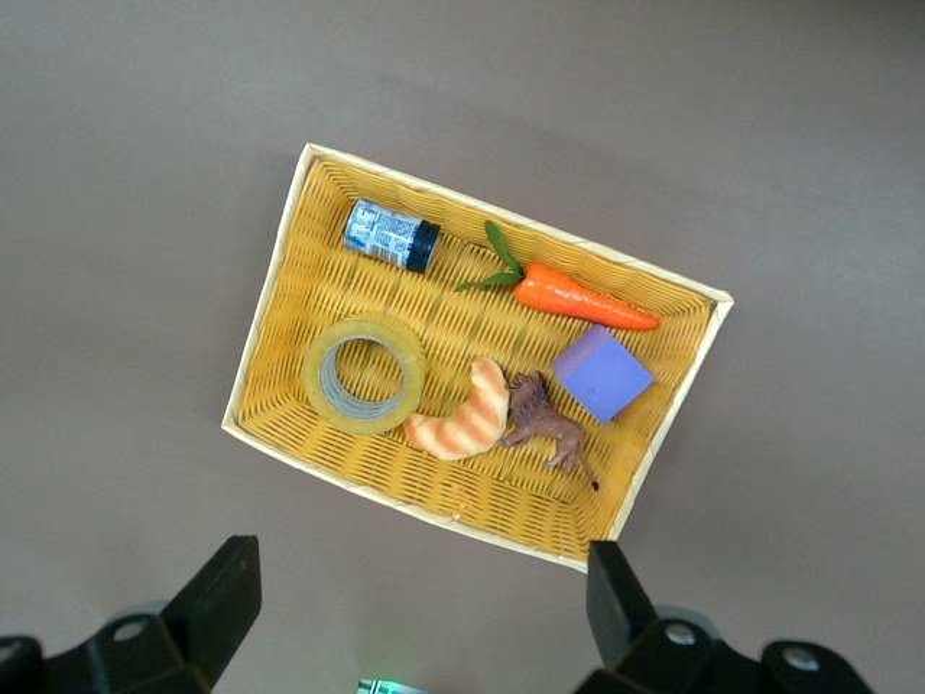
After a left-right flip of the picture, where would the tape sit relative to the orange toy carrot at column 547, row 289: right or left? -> right
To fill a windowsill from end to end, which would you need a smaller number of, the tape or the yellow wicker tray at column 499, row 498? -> the yellow wicker tray
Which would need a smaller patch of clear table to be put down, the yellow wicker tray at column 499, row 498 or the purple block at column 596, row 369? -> the purple block
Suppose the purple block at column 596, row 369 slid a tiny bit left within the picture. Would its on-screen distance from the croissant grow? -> no
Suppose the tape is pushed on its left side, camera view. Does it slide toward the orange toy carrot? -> yes
